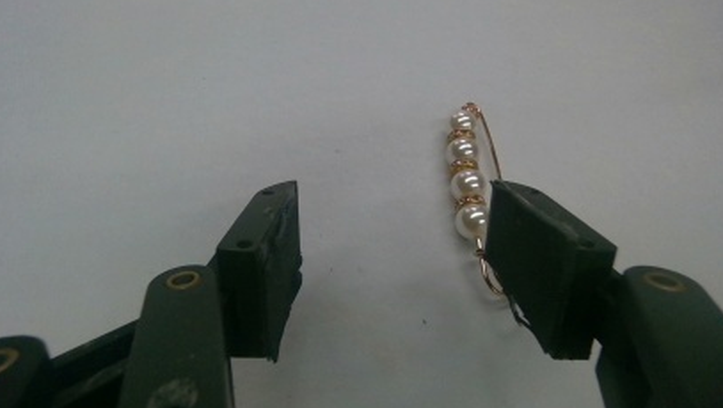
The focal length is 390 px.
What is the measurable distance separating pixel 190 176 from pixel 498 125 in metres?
0.118

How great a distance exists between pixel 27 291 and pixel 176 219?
45 mm

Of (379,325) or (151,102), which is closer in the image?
(379,325)

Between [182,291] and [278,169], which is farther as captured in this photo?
[278,169]

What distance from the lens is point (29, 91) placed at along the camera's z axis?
151mm

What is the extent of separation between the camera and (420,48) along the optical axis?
0.176 meters

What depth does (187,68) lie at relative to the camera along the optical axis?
16.3 centimetres

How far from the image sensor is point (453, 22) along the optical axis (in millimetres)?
188

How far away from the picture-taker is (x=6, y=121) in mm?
143

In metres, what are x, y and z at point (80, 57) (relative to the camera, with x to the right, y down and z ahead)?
(-0.121, -0.063, 0.163)

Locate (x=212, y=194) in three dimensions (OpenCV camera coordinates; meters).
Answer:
(-0.051, -0.003, 0.131)

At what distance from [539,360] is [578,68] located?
134 mm

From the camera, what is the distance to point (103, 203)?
4.98 inches

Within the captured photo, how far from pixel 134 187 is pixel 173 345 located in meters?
0.098

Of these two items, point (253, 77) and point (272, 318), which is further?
point (253, 77)

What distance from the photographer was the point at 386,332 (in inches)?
4.31

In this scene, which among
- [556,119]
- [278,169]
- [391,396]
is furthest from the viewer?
[556,119]

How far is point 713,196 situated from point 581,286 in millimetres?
115

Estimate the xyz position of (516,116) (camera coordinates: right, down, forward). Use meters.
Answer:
(0.063, -0.036, 0.157)

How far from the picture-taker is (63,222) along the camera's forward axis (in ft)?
0.401

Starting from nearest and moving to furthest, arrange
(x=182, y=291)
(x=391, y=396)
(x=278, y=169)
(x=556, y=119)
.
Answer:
1. (x=182, y=291)
2. (x=391, y=396)
3. (x=278, y=169)
4. (x=556, y=119)

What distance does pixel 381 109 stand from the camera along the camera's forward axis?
6.11 inches

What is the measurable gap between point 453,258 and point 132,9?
18.8cm
